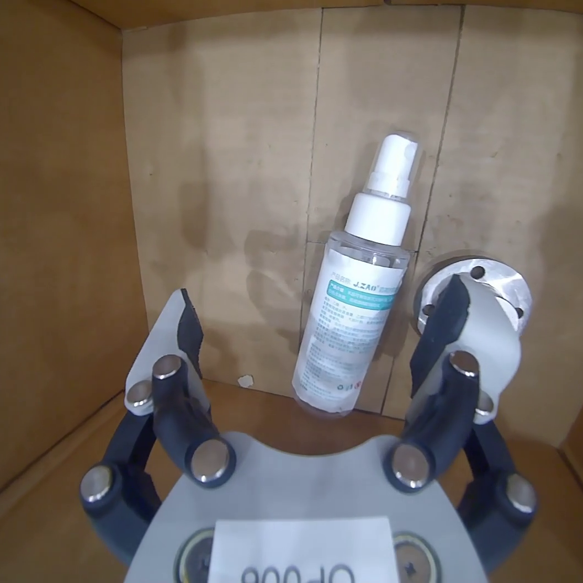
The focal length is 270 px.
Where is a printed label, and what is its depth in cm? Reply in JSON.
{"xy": [354, 310], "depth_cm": 11.5}
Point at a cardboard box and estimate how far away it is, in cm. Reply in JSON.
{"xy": [56, 221], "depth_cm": 12.3}
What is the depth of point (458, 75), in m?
0.107
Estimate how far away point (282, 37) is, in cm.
11.9
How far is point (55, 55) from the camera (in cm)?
10.7
